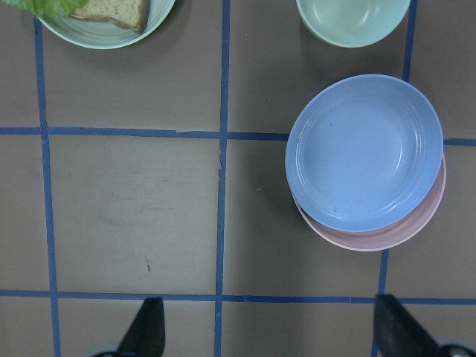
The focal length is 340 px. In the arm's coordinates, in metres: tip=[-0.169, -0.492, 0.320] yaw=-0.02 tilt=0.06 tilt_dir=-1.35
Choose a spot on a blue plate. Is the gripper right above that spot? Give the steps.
Blue plate: pixel (364, 149)
Where the gripper would land: (245, 182)
Error right in the picture ≈ 0.164 m
Error up in the picture ≈ 0.046 m
Picture right, in the arm's axes = (cos(yaw), sin(yaw)) = (cos(-0.02), sin(-0.02)) = (1.000, -0.020)
Picture up, in the arm's axes = (-sin(yaw), cos(yaw)) = (0.020, 1.000)
Move = error right × picture right + error up × picture up = 0.164 × (1.000, -0.020) + 0.046 × (0.020, 1.000) = (0.165, 0.043) m
Goal = tip + move = (-0.169, -0.492) + (0.165, 0.043) = (-0.004, -0.449) m
Length of the move = √(0.165² + 0.043²) = 0.171 m
Lined up (within 0.02 m)? 0.171 ≥ 0.02, so no
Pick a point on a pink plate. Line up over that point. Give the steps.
Pink plate: pixel (379, 239)
Where the gripper would land: (245, 182)
Error right in the picture ≈ 0.187 m
Error up in the picture ≈ -0.079 m
Picture right, in the arm's axes = (cos(yaw), sin(yaw)) = (cos(-0.02), sin(-0.02)) = (1.000, -0.020)
Picture up, in the arm's axes = (-sin(yaw), cos(yaw)) = (0.020, 1.000)
Move = error right × picture right + error up × picture up = 0.187 × (1.000, -0.020) + (-0.079) × (0.020, 1.000) = (0.185, -0.083) m
Goal = tip + move = (-0.169, -0.492) + (0.185, -0.083) = (0.016, -0.575) m
Length of the move = √(0.185² + (-0.083)²) = 0.203 m
Lined up before the move (within 0.02 m)? 0.203 ≥ 0.02, so no
